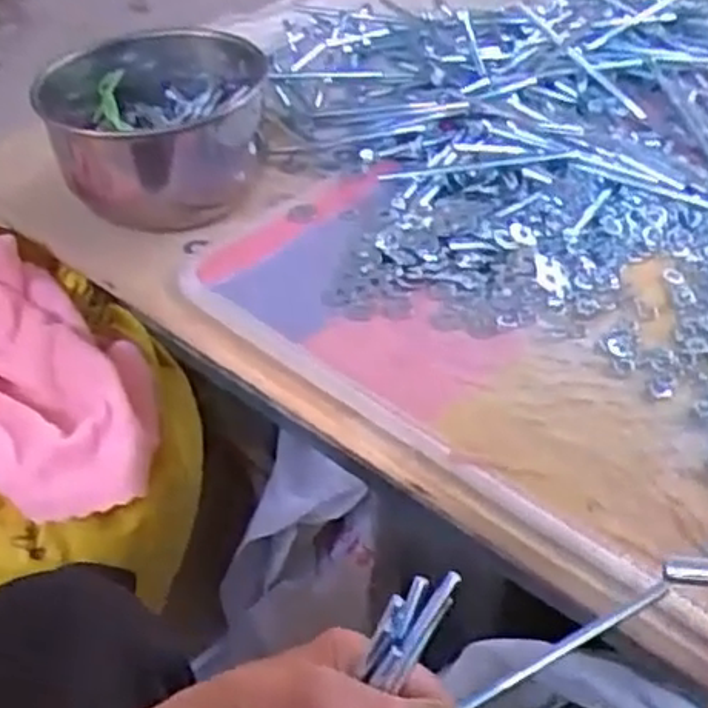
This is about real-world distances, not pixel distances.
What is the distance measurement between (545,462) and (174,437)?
0.288 m

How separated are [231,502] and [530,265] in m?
0.313

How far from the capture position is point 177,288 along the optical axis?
62.3 centimetres

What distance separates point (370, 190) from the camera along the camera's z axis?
0.706 meters

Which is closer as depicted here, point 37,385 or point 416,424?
point 416,424

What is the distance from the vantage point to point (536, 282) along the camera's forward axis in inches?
24.31

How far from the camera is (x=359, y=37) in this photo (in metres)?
0.862

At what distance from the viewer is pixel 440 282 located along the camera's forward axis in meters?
0.621

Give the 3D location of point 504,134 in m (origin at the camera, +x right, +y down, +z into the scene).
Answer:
(0.110, -0.160, 0.695)

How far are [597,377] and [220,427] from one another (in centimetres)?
32.3

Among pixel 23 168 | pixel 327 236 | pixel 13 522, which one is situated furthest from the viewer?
pixel 23 168

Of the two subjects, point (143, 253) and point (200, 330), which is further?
point (143, 253)

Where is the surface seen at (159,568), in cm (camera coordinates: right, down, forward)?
(-12.7, 14.1, 61.6)

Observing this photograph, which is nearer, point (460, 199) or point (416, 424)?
point (416, 424)

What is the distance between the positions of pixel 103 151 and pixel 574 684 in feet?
1.532

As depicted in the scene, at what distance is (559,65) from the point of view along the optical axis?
76.8 cm

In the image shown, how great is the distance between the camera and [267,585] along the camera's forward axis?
748mm

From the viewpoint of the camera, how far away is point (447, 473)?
0.503 m

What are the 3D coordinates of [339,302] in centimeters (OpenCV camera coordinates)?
(-0.9, -3.3, 61.3)

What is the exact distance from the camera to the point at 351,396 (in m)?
0.546

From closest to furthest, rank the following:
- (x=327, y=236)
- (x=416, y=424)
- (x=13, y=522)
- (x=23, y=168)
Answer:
(x=416, y=424), (x=13, y=522), (x=327, y=236), (x=23, y=168)

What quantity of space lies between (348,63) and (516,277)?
0.329m

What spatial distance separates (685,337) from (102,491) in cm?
37.1
